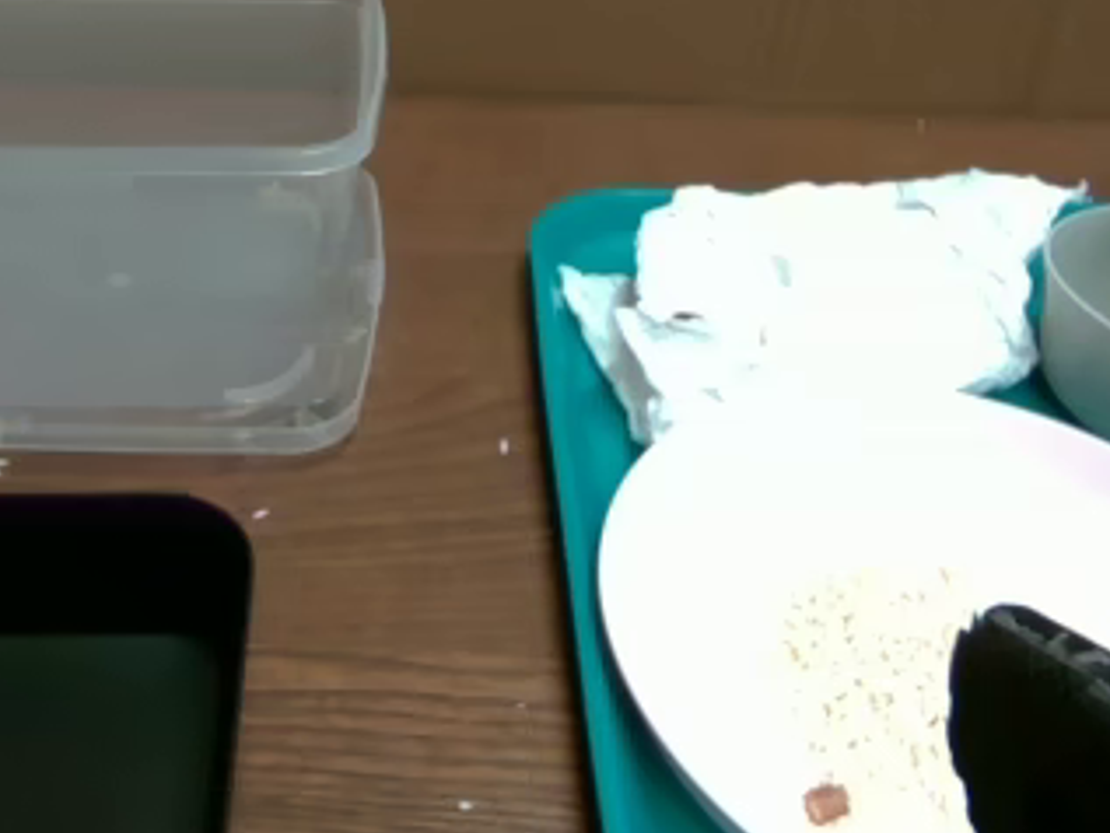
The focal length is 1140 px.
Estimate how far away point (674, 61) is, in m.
0.608
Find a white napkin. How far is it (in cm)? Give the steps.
Location: (821, 285)
Edges: (582, 326), (1026, 261)
Apparent size = sqrt((1026 - 582)^2 + (326 - 261)^2) = 449 px
True size ≈ 15.7 cm
Distance from the camera = focal length * true size / apparent size = 1140 * 15.7 / 449 = 39.9 cm
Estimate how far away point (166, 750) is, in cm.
26.6
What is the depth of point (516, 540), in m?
0.334
